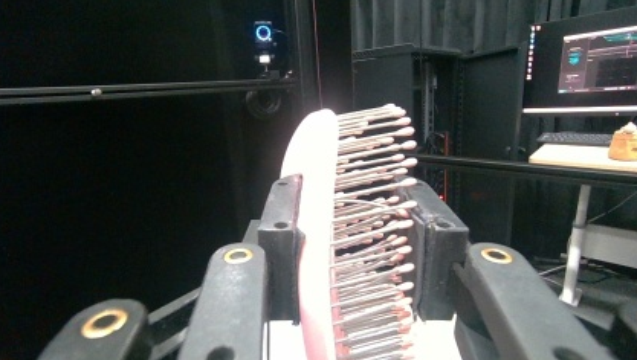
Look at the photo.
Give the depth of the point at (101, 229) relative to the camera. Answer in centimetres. 105.0
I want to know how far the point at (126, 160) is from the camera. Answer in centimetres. 106.5
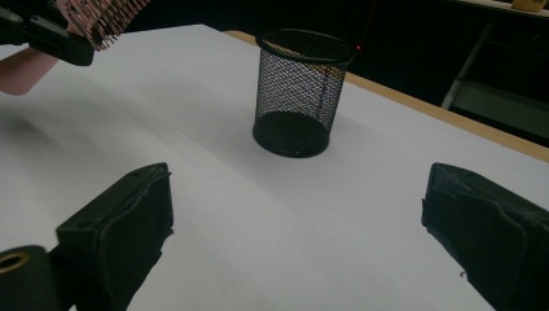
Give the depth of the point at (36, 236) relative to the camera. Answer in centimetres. 17.9
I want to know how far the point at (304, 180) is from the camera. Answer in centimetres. 25.3
